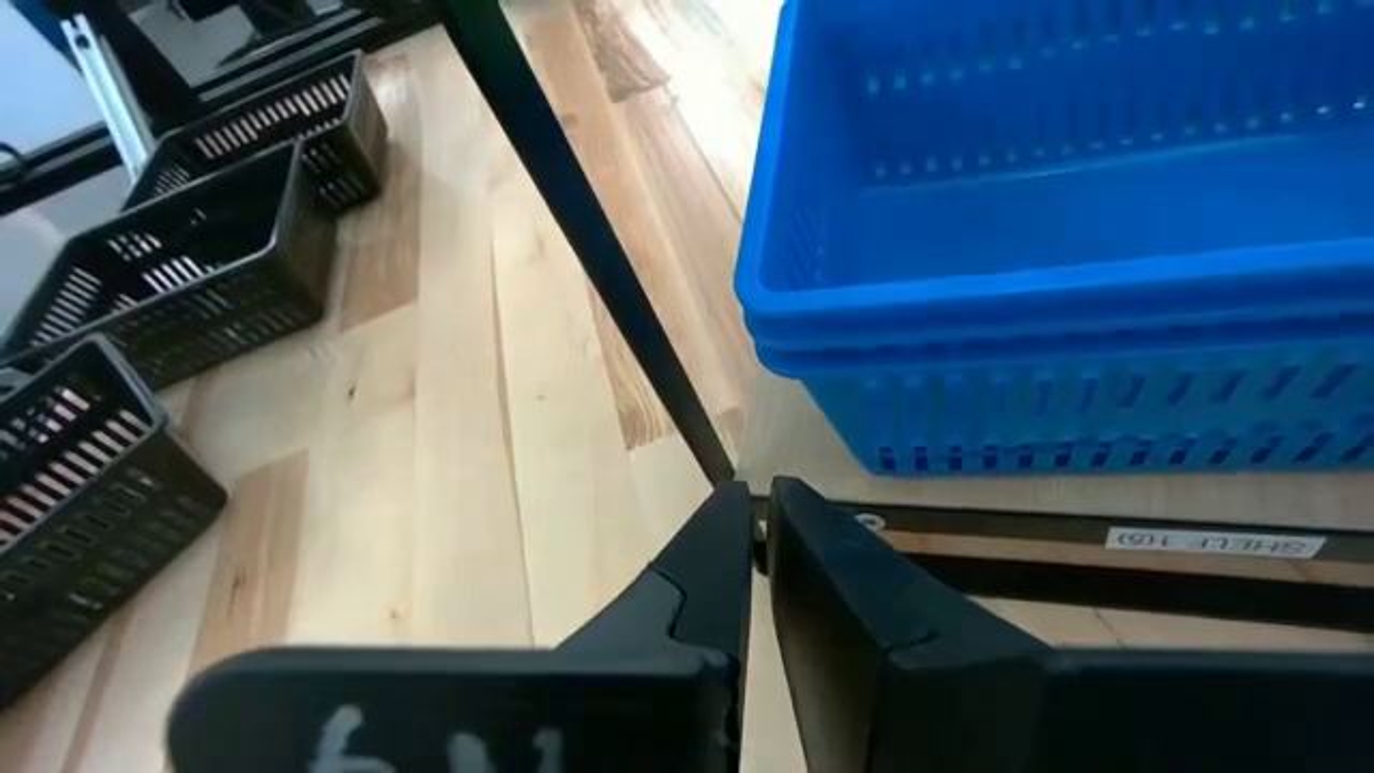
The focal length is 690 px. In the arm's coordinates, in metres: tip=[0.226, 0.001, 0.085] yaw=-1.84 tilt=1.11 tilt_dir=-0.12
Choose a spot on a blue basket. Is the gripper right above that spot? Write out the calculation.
Blue basket: pixel (1057, 168)
Spot straight below the gripper: (837, 714)
Offset right in the image ~ 0.096 m
Offset up in the image ~ 0.133 m
Image right, in the arm's axes = (cos(yaw), sin(yaw)) = (cos(-1.84), sin(-1.84)) = (-0.266, -0.964)
Image up, in the arm's axes = (-sin(yaw), cos(yaw)) = (0.964, -0.266)
Move = offset right * image right + offset up * image up = 0.096 * (-0.266, -0.964) + 0.133 * (0.964, -0.266) = (0.103, -0.128) m
New position = tip + move = (0.226, 0.001) + (0.103, -0.128) = (0.329, -0.127) m
Length of the move = sqrt(0.103**2 + (-0.128)**2) = 0.164 m
Lined up (within 0.02 m)? 0.164 >= 0.02, so no
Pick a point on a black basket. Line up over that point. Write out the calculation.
Black basket: pixel (112, 497)
Spot straight below the gripper: (837, 714)
Offset right in the image ~ -0.262 m
Offset up in the image ~ 0.085 m
Image right, in the arm's axes = (cos(yaw), sin(yaw)) = (cos(-1.84), sin(-1.84)) = (-0.266, -0.964)
Image up, in the arm's axes = (-sin(yaw), cos(yaw)) = (0.964, -0.266)
Move = offset right * image right + offset up * image up = -0.262 * (-0.266, -0.964) + 0.085 * (0.964, -0.266) = (0.152, 0.230) m
New position = tip + move = (0.226, 0.001) + (0.152, 0.230) = (0.378, 0.231) m
Length of the move = sqrt(0.152**2 + 0.230**2) = 0.276 m
Lined up before moving (within 0.02 m)? 0.276 >= 0.02, so no
